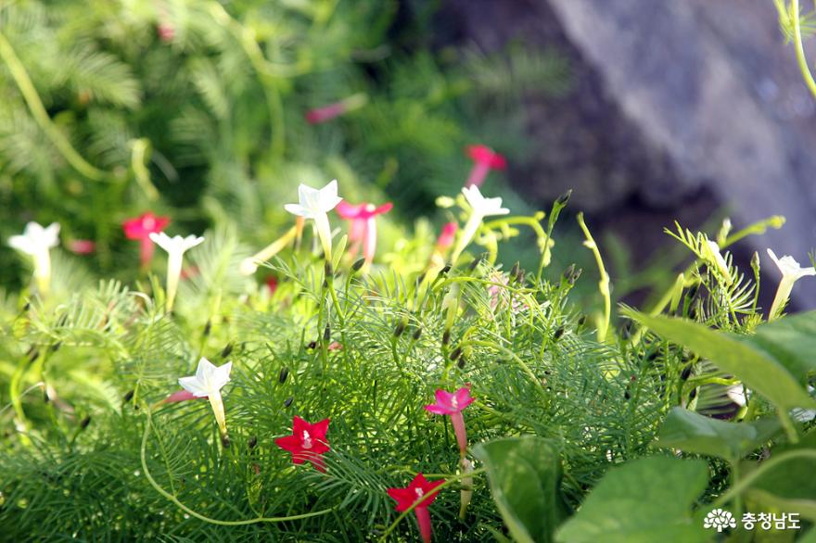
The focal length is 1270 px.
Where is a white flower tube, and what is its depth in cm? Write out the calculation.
Location: (210, 389)
Opposite edges: (201, 357), (226, 446)
Size in pixels = √((226 - 201)² + (446 - 357)²) = 92 px
True size ≈ 3.6 cm
Distance = focal length × true size / size in pixels = 1270 × 3.6 / 92 = 49.7 cm
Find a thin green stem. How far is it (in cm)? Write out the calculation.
Location: (197, 513)
Opposite edges: (142, 463), (325, 513)
Size in pixels = √((325 - 142)² + (513 - 463)²) = 190 px
True size ≈ 7.5 cm
Distance = focal length × true size / size in pixels = 1270 × 7.5 / 190 = 50.1 cm
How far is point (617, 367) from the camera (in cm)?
52.9
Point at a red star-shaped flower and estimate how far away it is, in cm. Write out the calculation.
Location: (419, 496)
Opposite edges: (414, 477), (427, 542)
Size in pixels = √((427 - 414)² + (542 - 477)²) = 66 px
True size ≈ 2.5 cm
Distance = focal length × true size / size in pixels = 1270 × 2.5 / 66 = 48.1 cm
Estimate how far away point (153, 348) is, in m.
0.572
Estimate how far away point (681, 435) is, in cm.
44.0
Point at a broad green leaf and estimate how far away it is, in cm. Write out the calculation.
Location: (714, 435)
Opposite edges: (659, 432), (778, 432)
Size in pixels = 778 - 659 = 119 px
True size ≈ 4.1 cm
Distance = focal length × true size / size in pixels = 1270 × 4.1 / 119 = 43.8 cm
